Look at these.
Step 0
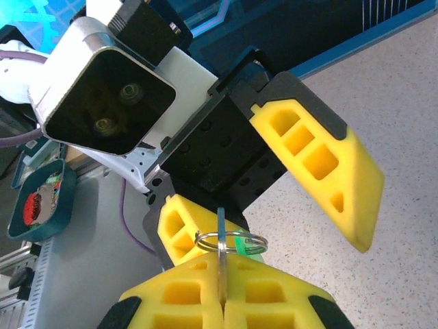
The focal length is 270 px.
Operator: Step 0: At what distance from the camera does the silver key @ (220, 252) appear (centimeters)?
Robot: 7.2
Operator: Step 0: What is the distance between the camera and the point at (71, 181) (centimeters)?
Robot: 79.5
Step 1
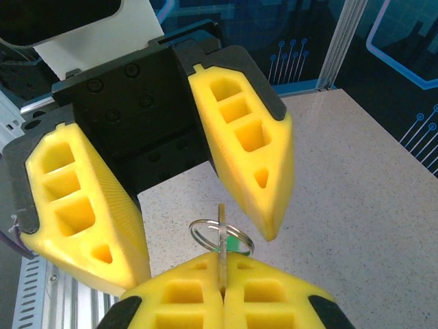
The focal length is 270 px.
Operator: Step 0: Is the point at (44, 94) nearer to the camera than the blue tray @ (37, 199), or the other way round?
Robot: point at (44, 94)
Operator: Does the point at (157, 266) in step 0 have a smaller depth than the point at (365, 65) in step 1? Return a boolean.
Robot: True
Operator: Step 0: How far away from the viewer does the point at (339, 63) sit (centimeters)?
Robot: 66.5
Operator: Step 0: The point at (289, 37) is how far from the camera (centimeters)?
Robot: 67.9
